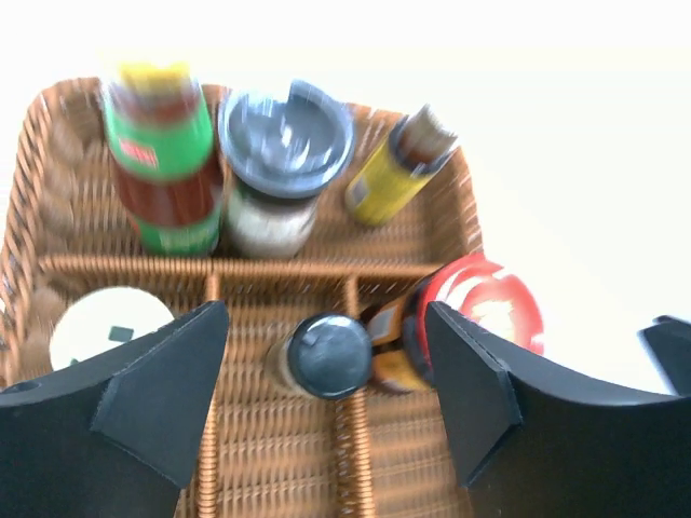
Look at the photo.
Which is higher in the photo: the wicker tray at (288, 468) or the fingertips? the fingertips
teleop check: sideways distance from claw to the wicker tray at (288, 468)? 1.1 inches left
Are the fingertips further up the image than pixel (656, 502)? yes
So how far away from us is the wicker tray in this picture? 10.8 inches
